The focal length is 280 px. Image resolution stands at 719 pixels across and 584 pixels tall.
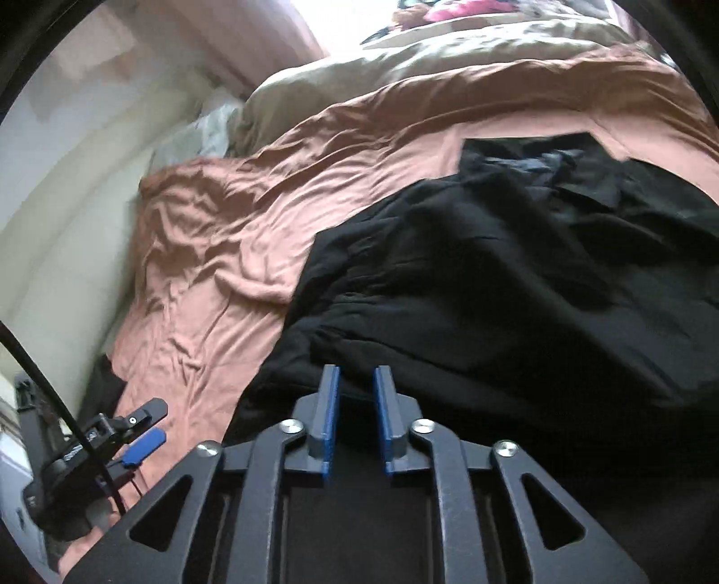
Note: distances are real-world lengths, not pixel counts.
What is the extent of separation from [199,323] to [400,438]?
422 mm

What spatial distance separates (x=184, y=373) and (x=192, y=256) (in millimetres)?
408

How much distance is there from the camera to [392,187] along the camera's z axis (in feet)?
1.271

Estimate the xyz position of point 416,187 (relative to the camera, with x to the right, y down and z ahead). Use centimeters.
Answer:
(7.5, -13.8, 30.9)

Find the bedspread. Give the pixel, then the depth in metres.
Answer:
[216,252], 0.583 metres

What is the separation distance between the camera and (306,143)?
0.628 metres

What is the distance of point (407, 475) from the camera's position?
66mm

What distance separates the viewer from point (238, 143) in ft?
2.816

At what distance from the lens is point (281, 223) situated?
506 millimetres

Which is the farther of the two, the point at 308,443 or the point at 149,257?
the point at 149,257

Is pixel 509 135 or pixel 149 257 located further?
pixel 149 257

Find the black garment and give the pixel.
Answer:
[517, 279]

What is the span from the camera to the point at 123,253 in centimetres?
79.7

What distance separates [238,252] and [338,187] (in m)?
0.229

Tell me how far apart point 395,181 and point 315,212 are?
0.148 m

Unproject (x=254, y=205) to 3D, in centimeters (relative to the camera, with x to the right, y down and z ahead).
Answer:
(-23.4, -23.1, 60.7)

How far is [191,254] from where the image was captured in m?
0.633

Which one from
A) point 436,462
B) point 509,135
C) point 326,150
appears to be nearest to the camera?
point 436,462

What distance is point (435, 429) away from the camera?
7.6 centimetres
